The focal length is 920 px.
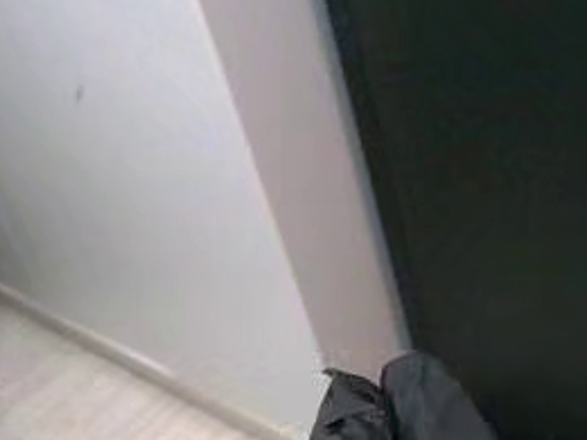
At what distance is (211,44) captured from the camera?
80.2 centimetres

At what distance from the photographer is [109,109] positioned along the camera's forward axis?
985mm

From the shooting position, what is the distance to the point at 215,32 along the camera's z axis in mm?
796

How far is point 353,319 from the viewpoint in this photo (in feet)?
3.21

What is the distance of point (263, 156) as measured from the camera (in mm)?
859

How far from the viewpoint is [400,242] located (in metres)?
0.96

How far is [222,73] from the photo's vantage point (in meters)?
0.81

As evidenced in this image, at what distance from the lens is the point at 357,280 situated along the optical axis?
3.187ft
